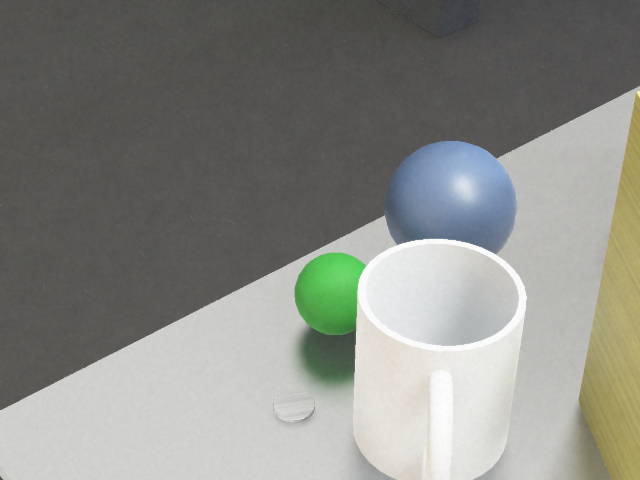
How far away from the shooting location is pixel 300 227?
2.037 meters

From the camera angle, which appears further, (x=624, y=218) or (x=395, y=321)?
(x=395, y=321)

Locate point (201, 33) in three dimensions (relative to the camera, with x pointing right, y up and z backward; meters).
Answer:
(-0.216, 0.376, -2.467)

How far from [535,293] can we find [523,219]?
60 millimetres

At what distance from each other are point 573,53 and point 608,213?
5.726 feet

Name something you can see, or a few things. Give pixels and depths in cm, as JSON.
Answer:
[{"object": "mug", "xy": [436, 377], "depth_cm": 53.8}]

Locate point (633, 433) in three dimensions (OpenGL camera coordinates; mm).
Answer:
(129, -80, -559)

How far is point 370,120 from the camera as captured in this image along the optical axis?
225.7 cm

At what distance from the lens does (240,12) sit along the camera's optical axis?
2.526m

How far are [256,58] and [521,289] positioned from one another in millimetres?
1881

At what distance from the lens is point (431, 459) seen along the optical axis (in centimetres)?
52.6

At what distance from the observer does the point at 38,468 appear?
59.3 centimetres

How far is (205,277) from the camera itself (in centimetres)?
194.7

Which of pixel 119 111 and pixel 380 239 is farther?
pixel 119 111

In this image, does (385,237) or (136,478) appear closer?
(136,478)

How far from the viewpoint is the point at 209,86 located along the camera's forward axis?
2.332 meters

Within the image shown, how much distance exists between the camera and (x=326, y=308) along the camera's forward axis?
25.00 inches

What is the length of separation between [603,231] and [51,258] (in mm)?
1365
